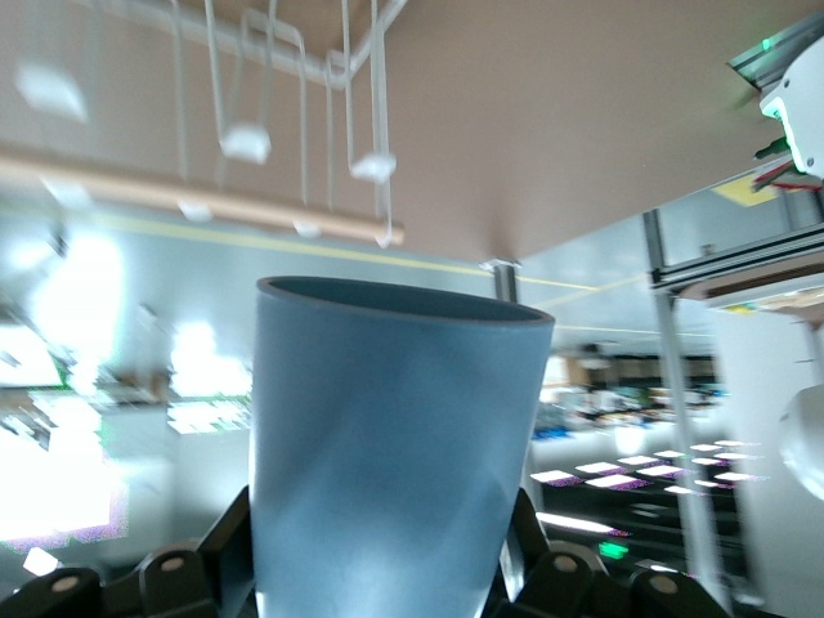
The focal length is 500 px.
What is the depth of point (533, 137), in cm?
54.8
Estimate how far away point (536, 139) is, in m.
0.555
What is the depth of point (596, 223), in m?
0.830
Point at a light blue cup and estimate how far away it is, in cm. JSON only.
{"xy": [388, 439], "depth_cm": 9.8}
